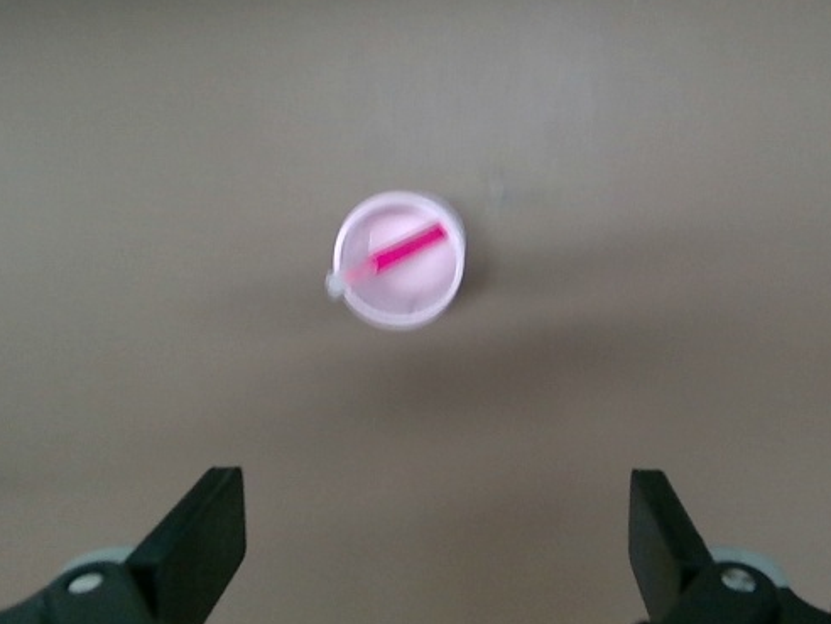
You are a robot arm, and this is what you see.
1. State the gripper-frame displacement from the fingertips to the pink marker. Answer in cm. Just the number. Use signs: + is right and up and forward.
[-3.3, 3.0, 35.4]
